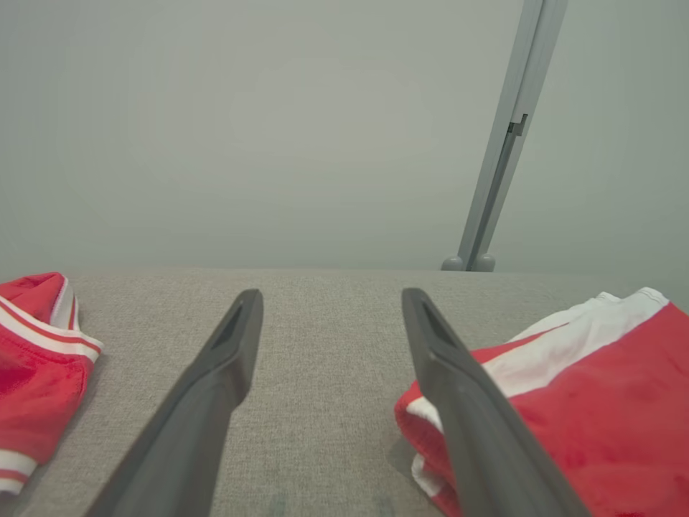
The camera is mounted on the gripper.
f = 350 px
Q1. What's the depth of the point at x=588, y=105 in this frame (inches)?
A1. 23.3 inches.

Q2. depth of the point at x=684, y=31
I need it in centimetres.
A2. 54.1 centimetres.

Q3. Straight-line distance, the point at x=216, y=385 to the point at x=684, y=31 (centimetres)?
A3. 83.0 centimetres.

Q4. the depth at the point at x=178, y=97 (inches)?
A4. 20.7 inches.

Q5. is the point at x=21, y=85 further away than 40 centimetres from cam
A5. Yes.

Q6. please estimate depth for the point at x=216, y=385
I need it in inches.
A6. 2.8 inches.

